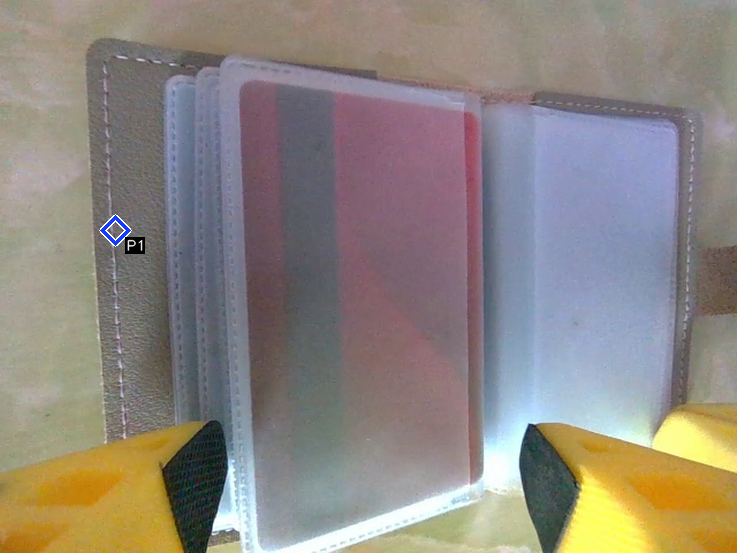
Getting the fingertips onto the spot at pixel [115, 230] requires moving 5.1 centimeters left, 3.7 centimeters up and 1.2 centimeters forward.
